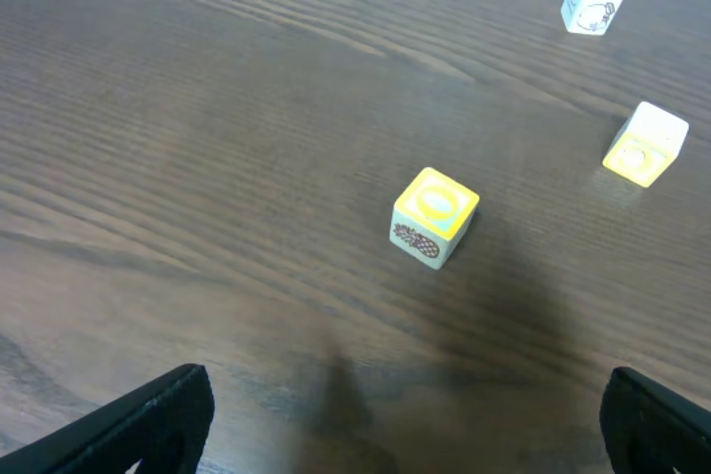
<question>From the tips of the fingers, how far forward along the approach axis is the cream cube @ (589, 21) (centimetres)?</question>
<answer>About 28.4 cm along the axis.</answer>
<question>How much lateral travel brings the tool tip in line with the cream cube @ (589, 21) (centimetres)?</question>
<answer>I'd say 13.8 cm to the right.</answer>
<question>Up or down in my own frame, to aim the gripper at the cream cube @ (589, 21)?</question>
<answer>Move up.</answer>
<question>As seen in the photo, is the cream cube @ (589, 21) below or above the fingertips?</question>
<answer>In the photo, the cream cube @ (589, 21) is above the fingertips.</answer>
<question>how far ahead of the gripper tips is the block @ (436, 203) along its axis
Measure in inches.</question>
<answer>That'd be 4.3 in.</answer>
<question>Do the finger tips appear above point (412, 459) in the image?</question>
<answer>Yes.</answer>
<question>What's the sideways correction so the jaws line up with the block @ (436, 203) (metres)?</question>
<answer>Something like 0.015 m to the right.</answer>
